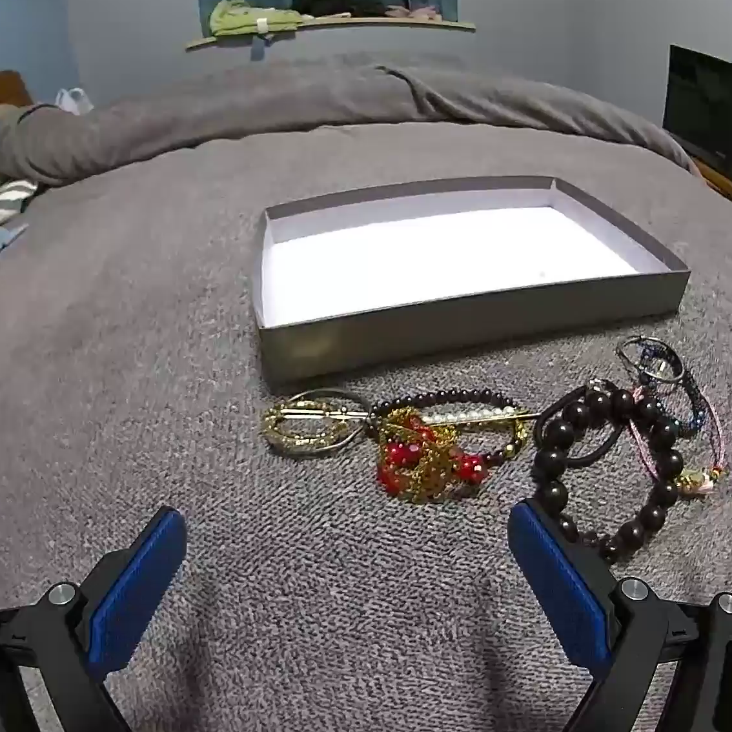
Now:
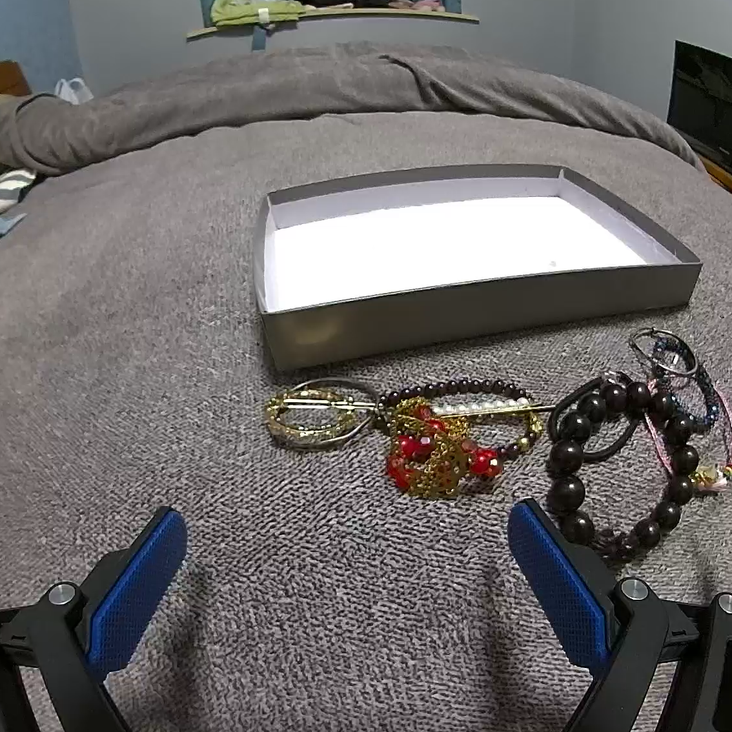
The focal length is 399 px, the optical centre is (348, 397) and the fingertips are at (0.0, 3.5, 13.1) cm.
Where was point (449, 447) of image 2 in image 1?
[436, 454]
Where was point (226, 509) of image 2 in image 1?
[226, 513]
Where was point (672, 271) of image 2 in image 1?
[660, 279]
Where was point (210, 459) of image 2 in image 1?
[211, 466]
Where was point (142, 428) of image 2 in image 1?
[146, 437]
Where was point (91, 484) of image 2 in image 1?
[97, 490]
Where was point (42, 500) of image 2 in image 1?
[50, 506]
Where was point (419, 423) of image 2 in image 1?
[408, 431]
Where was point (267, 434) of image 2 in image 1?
[265, 443]
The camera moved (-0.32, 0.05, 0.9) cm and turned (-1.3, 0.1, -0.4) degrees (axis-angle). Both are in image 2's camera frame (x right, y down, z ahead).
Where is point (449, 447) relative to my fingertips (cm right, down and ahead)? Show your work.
Match in image 1: (436, 454)
Lens distortion: too large to triangulate
Depth ≈ 14.4 cm
Right of the camera ≈ 3.8 cm
Down from the camera ≈ 1.9 cm
Offset = (right, down, depth) - fingertips = (3.8, 1.9, 14.4) - (0.0, 3.5, 13.1) = (3.8, -1.6, 1.3) cm
Between the fingers? no
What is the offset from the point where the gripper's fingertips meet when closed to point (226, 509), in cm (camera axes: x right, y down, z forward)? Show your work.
Match in image 1: (226, 513)
Lens distortion: small
Without the rotation = (226, 513) rotated by (1.3, -0.1, 0.4) degrees = (225, 502)
Parallax in y = 502 - 509 = -7 px, too small to triangulate
Depth ≈ 14.2 cm
Right of the camera ≈ -4.6 cm
Down from the camera ≈ 4.2 cm
Offset = (right, down, depth) - fingertips = (-4.6, 4.2, 14.2) - (0.0, 3.5, 13.1) = (-4.6, 0.7, 1.1) cm
Between the fingers? maybe
